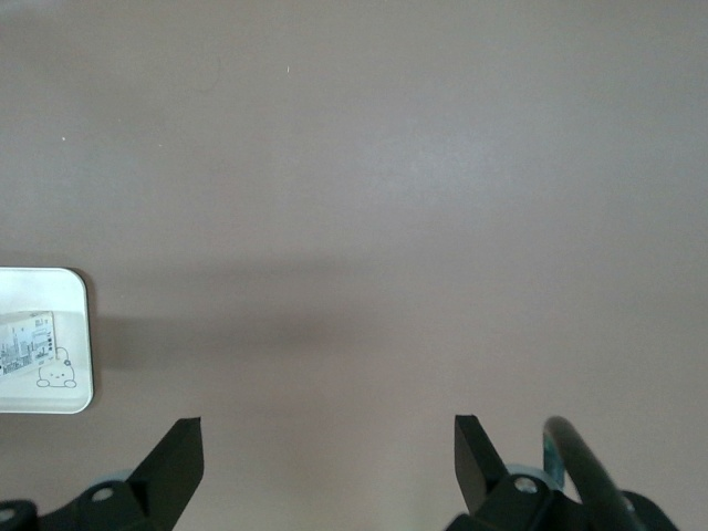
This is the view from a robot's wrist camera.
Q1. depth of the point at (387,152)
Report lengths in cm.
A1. 57.9

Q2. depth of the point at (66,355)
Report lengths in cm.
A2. 62.6

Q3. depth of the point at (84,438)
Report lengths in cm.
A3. 64.6

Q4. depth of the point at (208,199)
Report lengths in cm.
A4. 59.4

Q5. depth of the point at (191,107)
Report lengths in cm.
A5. 57.8

